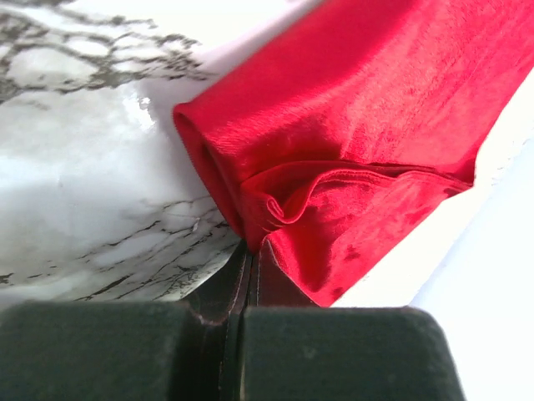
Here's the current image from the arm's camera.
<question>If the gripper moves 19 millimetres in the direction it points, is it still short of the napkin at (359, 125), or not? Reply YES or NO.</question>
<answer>YES</answer>
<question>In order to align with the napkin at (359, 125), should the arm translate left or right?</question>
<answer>To center on the napkin at (359, 125), the arm must translate right.</answer>
